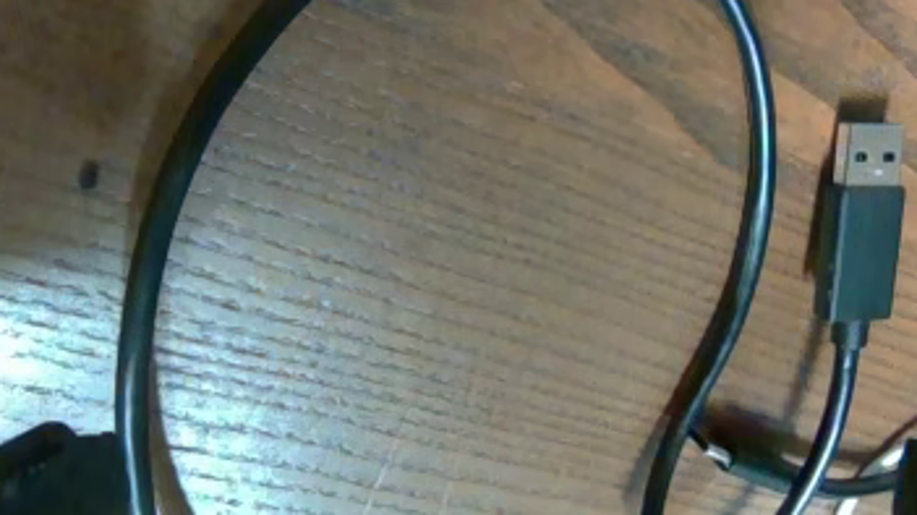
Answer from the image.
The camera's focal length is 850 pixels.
(1) Whats the length of the black USB plug near 858,244
Options: 32 mm | 22 mm | 45 mm | 64 mm
Solution: 45 mm
